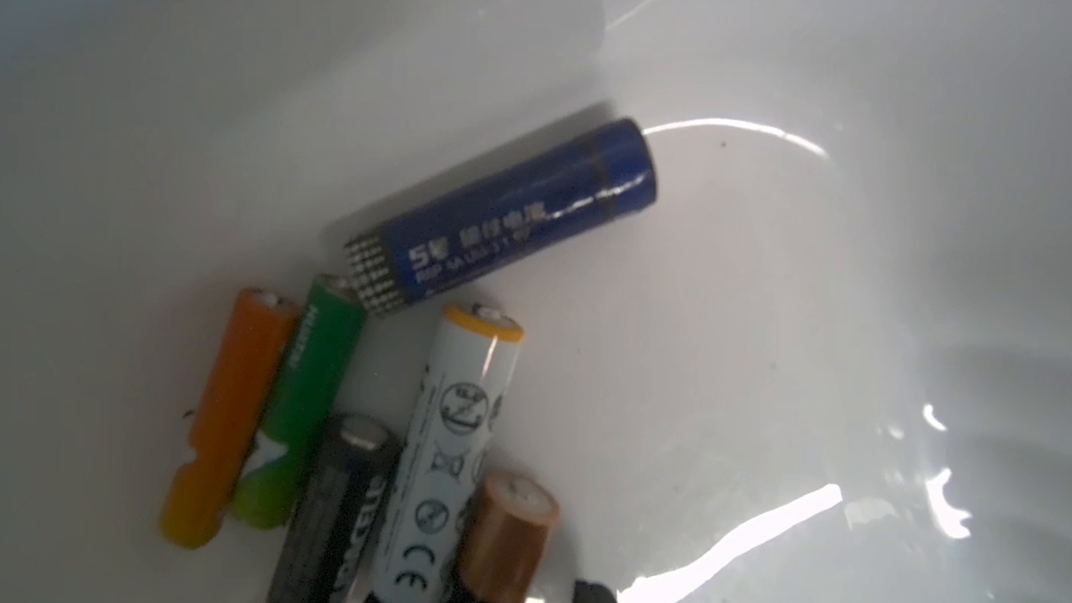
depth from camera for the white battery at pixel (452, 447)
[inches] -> 3.3
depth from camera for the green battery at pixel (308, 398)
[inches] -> 3.4
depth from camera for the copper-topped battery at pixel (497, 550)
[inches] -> 3.3
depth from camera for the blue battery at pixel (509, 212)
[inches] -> 3.1
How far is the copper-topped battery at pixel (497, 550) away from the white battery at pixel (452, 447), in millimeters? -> 17
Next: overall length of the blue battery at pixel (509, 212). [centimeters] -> 5.0
